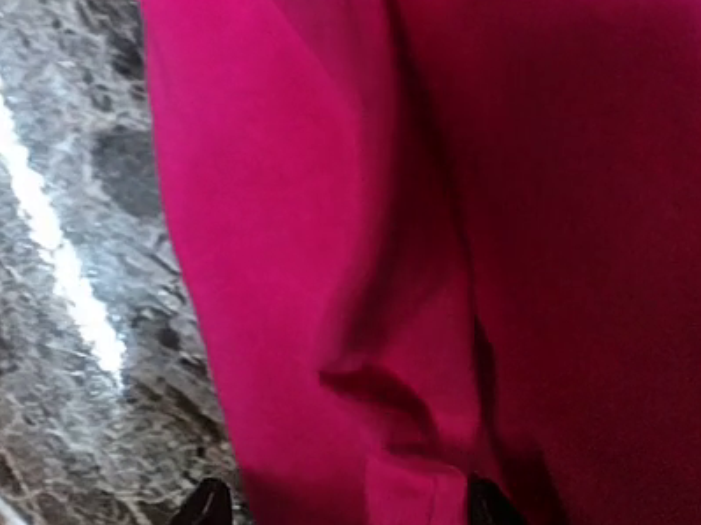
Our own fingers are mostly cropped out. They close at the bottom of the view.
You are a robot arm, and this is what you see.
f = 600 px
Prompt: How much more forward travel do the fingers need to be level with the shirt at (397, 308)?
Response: 17 mm

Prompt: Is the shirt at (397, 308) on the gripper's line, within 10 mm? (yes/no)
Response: no

